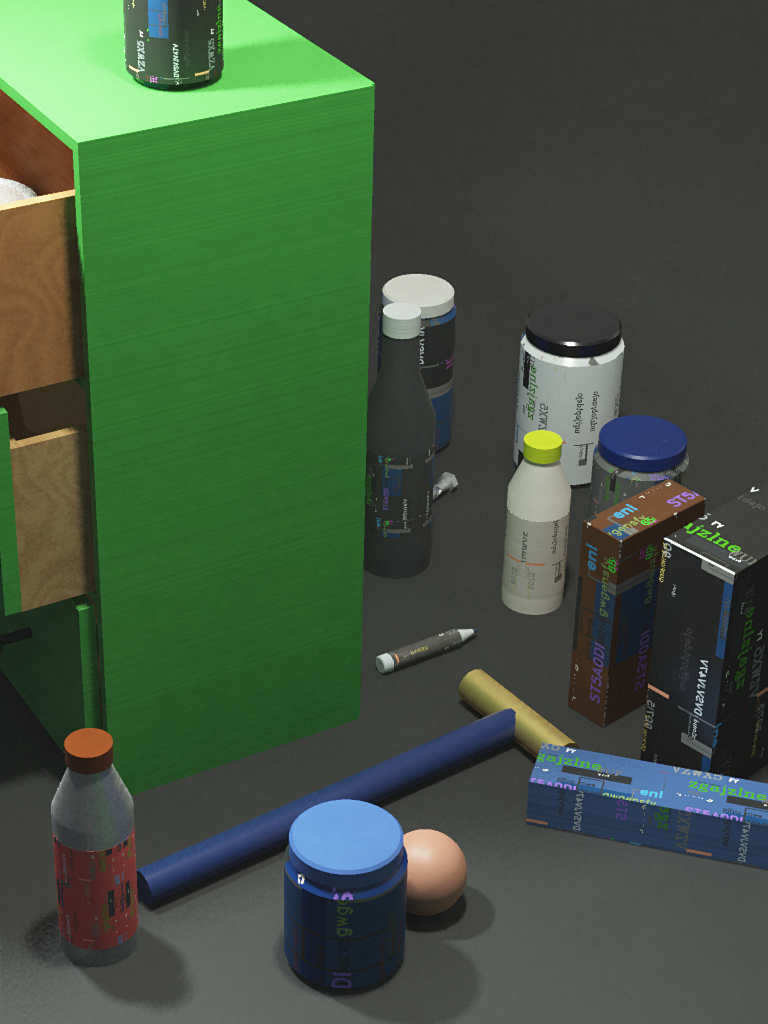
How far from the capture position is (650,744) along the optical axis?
1.628 metres

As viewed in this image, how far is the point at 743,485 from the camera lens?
1.994m

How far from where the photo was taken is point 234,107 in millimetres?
1389

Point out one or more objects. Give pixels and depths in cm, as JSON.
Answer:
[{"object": "hammer", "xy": [362, 785], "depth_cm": 158.6}, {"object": "jar", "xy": [345, 894], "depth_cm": 140.1}]

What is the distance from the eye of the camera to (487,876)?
1.543 meters

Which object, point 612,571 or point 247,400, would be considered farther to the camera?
point 612,571

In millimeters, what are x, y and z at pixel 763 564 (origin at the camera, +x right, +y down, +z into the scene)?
(258, 36, 1529)

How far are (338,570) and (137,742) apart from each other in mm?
187

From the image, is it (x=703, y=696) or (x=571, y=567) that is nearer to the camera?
(x=703, y=696)

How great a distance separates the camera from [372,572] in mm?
1858

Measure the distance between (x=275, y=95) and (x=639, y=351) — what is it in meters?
0.865

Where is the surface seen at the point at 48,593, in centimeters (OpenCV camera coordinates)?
(-22.4, 5.4, 150.2)

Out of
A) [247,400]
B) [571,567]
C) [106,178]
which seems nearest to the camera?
[106,178]

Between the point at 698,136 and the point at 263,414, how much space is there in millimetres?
1314

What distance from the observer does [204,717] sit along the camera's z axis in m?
1.608

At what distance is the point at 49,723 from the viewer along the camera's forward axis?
1643 millimetres

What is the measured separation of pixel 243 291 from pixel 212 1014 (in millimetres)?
461

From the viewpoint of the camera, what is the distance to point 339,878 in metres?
1.395
